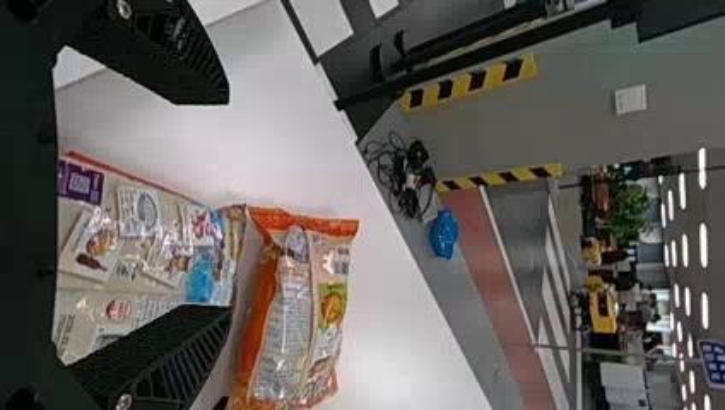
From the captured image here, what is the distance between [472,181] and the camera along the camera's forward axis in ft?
7.914

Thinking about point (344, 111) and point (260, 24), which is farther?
point (344, 111)

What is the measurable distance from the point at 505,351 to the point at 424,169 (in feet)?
7.262

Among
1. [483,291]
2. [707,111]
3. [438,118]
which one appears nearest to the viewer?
[707,111]

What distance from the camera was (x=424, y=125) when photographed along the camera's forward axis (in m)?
2.321

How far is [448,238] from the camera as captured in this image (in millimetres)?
2480

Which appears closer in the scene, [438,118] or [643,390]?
[438,118]

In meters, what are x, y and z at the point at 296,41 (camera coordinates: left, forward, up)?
(0.097, 0.503, 0.220)

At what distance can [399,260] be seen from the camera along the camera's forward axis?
2.240 feet

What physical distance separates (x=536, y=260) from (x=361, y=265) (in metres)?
5.275

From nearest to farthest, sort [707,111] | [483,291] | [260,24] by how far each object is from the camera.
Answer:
[260,24] → [707,111] → [483,291]

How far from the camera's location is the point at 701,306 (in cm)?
889.1

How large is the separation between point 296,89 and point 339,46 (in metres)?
1.512

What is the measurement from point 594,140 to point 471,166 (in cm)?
68.5

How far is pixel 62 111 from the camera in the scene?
10.72 inches

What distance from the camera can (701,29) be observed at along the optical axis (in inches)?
61.23

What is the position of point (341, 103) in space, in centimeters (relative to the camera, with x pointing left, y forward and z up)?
(11.5, 156.7, 42.3)

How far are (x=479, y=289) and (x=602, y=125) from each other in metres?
1.686

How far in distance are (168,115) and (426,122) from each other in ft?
6.829

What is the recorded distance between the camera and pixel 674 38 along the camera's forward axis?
160.4 centimetres

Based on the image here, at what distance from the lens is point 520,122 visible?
2.079m

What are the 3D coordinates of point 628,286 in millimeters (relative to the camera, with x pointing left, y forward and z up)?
(-7289, 10321, -2324)

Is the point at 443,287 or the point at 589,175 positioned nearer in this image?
the point at 443,287
